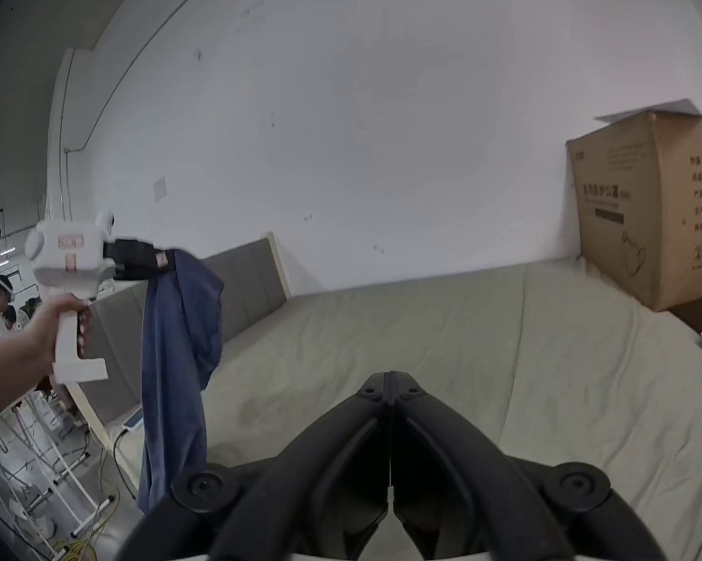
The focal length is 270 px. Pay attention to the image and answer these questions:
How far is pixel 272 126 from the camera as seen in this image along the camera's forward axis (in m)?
1.25

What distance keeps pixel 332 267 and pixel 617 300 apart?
121.5 centimetres

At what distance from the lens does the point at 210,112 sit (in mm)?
1396

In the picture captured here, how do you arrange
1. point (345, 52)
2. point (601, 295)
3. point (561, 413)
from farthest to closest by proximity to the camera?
point (345, 52) > point (601, 295) > point (561, 413)

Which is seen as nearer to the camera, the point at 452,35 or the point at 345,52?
the point at 452,35

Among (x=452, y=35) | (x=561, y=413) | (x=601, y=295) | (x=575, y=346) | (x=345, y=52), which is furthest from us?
(x=345, y=52)

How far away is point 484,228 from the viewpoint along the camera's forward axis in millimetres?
1027

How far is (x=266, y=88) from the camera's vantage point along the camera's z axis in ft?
3.93

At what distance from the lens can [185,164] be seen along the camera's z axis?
5.285ft

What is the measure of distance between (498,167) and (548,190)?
0.782 feet

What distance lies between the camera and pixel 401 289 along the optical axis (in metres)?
1.11

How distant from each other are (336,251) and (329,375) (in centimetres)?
79.8

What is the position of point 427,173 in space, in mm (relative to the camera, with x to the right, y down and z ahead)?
(318, -456, 1047)

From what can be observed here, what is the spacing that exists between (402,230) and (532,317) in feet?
2.33

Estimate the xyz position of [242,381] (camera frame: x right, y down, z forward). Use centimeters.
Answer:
(-32.0, 29.0, 71.4)

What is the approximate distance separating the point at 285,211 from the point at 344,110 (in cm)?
59.5

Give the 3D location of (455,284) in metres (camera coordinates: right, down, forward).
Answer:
(0.403, 0.018, 0.987)

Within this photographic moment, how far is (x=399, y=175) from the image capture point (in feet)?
3.60

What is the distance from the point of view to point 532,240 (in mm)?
957

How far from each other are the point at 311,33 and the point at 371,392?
1610 mm

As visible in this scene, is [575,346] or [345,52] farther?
[345,52]

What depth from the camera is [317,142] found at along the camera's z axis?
1.19 metres

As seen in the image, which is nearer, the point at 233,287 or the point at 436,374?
the point at 436,374
